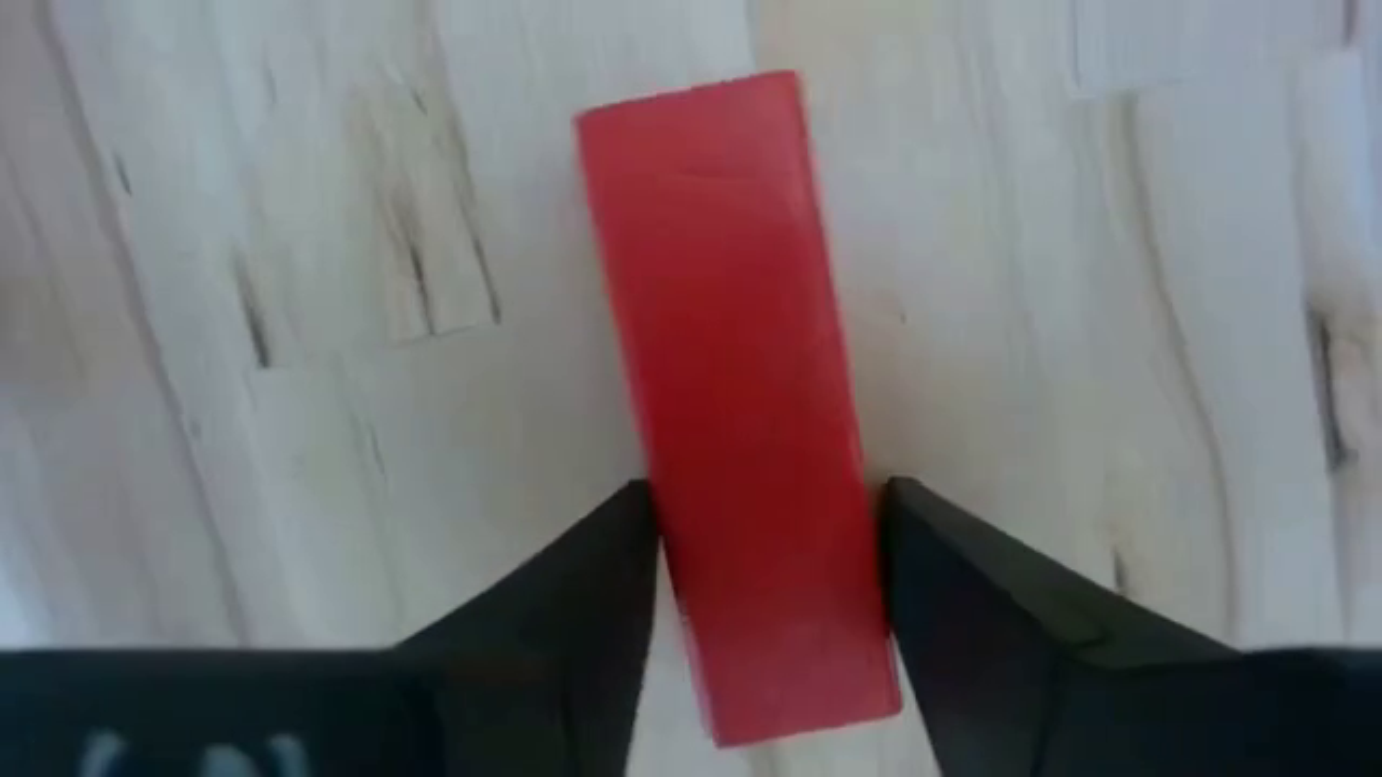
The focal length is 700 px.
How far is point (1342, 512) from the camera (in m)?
0.11
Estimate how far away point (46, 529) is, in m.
0.11
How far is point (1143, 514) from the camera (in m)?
0.11
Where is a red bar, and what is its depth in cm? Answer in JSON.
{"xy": [735, 389], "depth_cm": 9.2}
